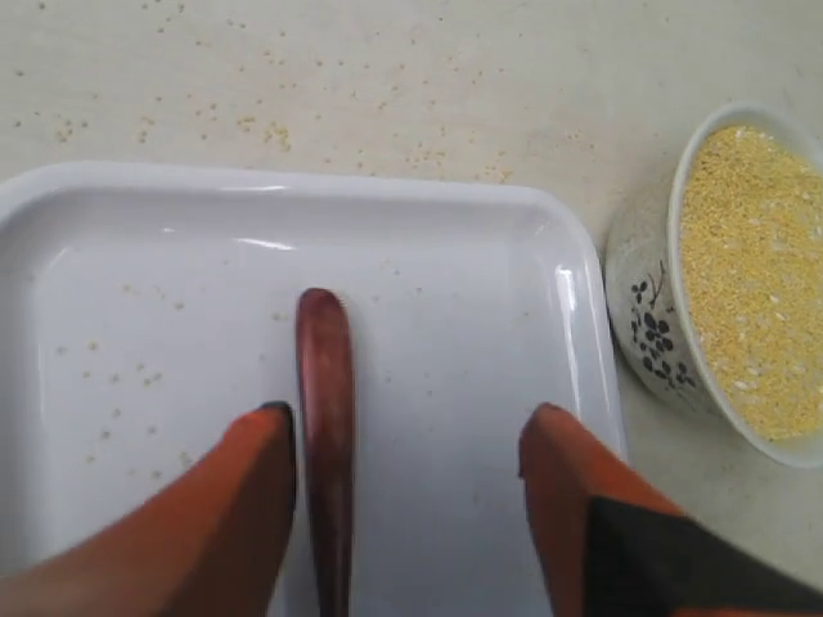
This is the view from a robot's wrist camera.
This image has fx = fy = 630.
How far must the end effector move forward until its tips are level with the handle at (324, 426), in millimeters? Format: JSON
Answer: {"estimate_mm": 40}
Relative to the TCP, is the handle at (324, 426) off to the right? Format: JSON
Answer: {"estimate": false}
